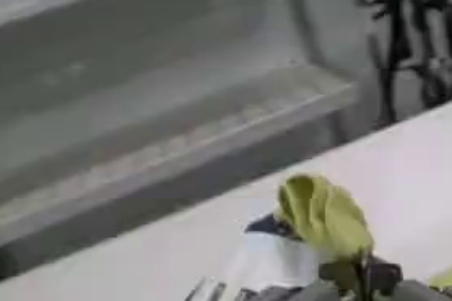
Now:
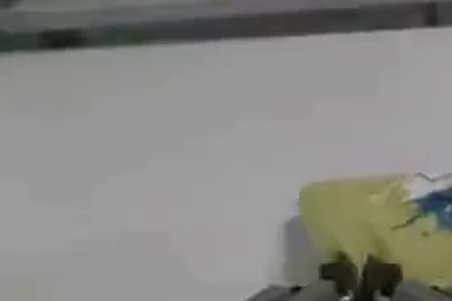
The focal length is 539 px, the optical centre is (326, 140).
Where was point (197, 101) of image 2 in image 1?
out of view
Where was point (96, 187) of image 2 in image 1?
out of view
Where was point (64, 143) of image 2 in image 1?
out of view
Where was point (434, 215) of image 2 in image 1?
out of view
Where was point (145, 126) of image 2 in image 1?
out of view
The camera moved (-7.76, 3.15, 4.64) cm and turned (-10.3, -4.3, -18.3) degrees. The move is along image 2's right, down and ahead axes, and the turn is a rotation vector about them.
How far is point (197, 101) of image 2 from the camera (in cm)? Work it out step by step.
In image 1: out of view, so can't triangulate
Estimated depth ≈ 44.7 cm
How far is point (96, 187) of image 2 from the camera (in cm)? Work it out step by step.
In image 1: out of view, so can't triangulate
Estimated depth ≈ 33.9 cm
